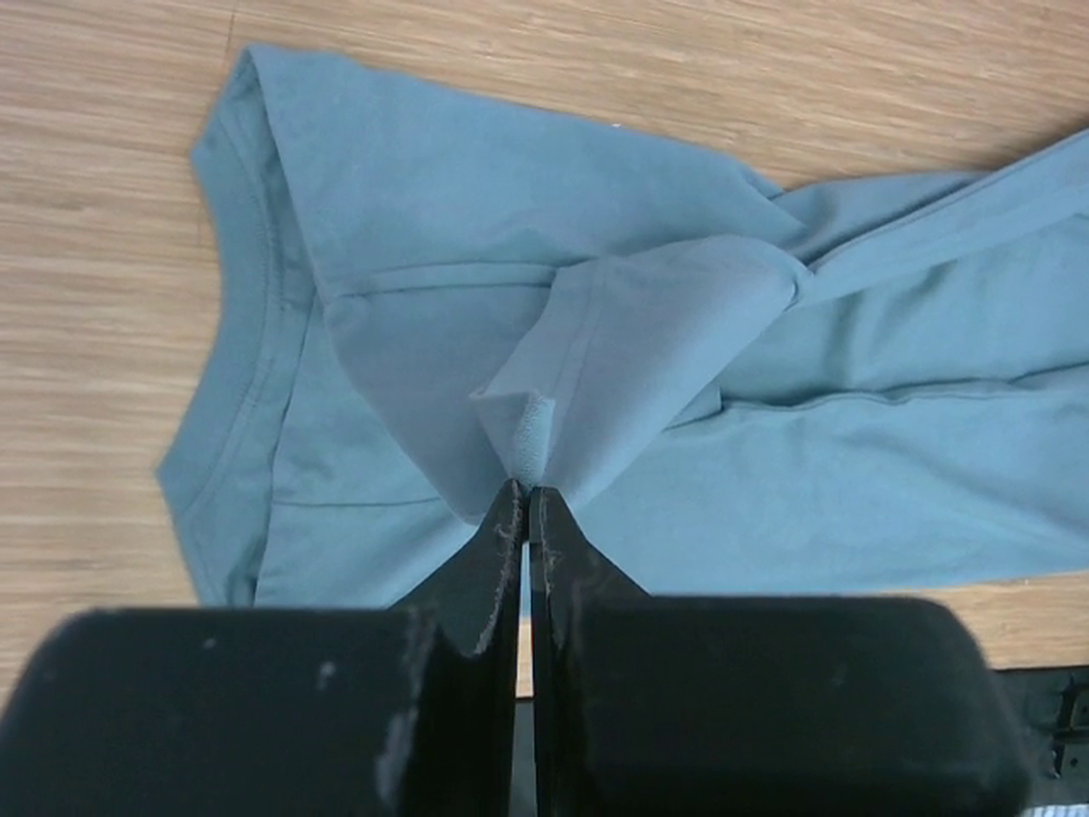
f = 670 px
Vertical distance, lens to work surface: 0.338 m.
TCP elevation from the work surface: 0.197 m.
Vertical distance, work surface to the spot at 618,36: 0.000 m.
